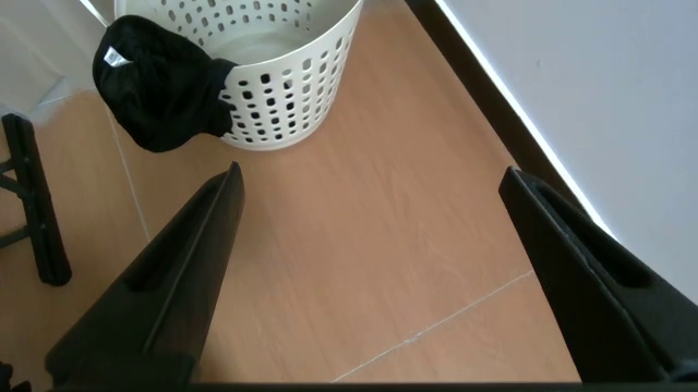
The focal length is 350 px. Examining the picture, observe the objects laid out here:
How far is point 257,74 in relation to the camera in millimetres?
515

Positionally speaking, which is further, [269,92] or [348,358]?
[348,358]

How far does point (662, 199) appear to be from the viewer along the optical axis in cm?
56.5

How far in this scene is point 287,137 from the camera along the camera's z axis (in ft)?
2.44

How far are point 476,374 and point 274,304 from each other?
1.336ft

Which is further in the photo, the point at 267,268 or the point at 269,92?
the point at 267,268

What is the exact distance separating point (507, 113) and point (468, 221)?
0.27 m

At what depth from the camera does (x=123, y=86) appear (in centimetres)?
48.3

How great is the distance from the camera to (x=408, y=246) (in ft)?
2.45

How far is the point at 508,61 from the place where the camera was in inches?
29.58

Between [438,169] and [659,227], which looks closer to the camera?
[659,227]

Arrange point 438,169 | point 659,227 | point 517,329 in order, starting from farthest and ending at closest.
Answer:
point 438,169
point 517,329
point 659,227

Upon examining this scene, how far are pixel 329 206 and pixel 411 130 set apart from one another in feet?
0.90

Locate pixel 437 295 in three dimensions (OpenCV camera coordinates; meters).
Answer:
(0.185, 0.200, 0.715)

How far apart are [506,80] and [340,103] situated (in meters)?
0.38

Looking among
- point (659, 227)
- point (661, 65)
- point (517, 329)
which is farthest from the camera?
point (517, 329)

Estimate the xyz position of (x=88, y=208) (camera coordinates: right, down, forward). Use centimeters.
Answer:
(-53.9, 2.4, 73.2)

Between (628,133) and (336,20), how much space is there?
0.57 metres

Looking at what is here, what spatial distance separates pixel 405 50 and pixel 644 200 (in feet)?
2.04

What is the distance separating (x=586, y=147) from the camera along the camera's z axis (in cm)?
65.8

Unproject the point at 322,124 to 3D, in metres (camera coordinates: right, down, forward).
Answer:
(-0.057, -0.170, 0.833)

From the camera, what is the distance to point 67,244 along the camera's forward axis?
70.4 centimetres

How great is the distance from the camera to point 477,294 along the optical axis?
0.72 metres
